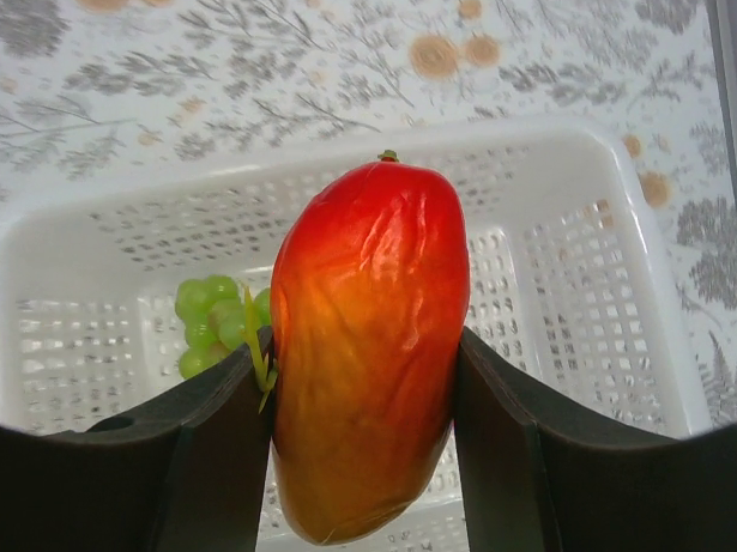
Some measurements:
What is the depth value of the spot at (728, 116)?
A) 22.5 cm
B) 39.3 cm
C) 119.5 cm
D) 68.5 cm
B) 39.3 cm

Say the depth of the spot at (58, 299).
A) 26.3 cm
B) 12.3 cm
A) 26.3 cm

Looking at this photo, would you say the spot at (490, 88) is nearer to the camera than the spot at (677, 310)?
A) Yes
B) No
B) No

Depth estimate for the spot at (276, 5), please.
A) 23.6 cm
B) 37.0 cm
B) 37.0 cm

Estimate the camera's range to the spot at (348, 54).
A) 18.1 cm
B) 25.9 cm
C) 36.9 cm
C) 36.9 cm

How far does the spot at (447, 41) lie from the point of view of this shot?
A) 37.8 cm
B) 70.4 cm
A) 37.8 cm

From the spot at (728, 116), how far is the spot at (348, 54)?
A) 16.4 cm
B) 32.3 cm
B) 32.3 cm

